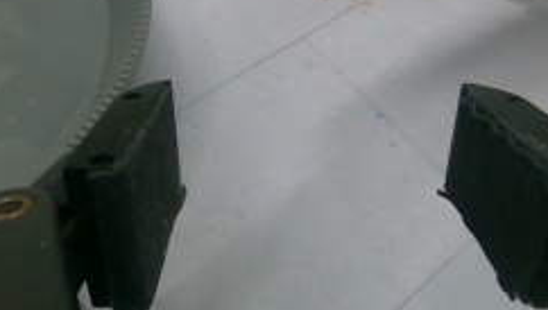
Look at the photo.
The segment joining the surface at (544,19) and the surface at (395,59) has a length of 6.8 cm.
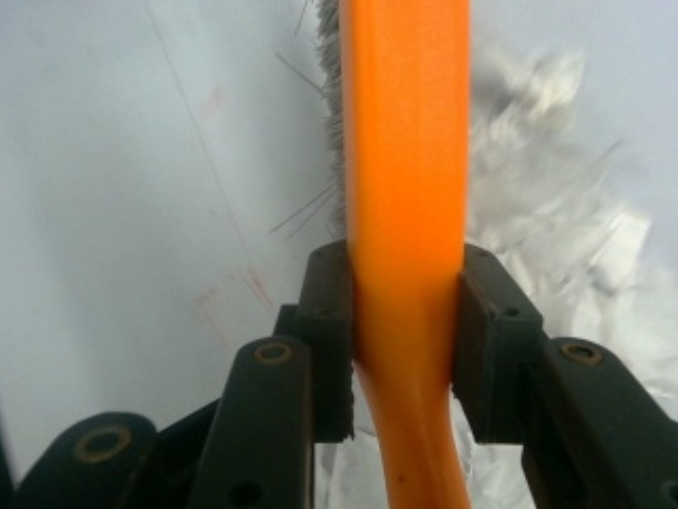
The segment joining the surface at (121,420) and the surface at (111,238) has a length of 14.1 cm.
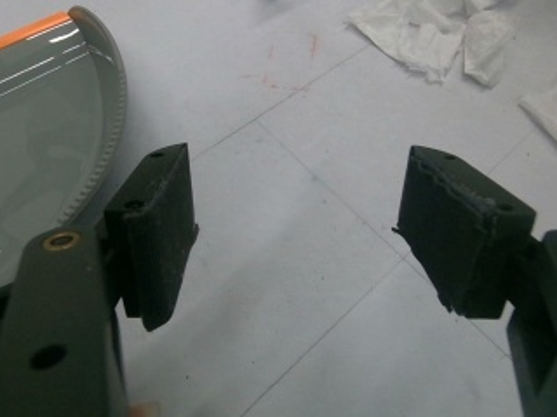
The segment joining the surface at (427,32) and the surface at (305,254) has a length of 14.7 cm.
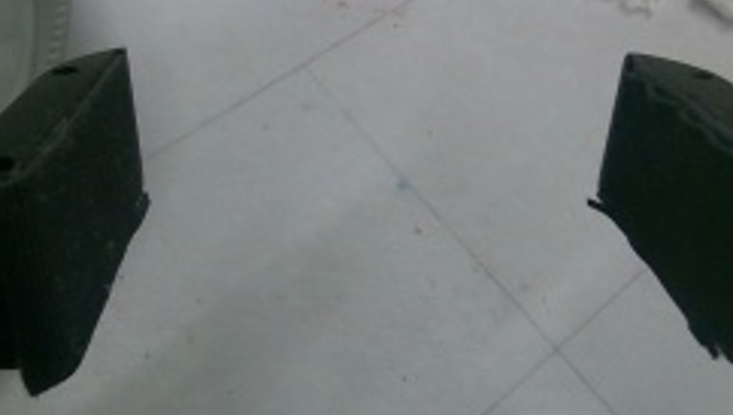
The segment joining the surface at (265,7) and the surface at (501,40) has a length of 6.6 cm.
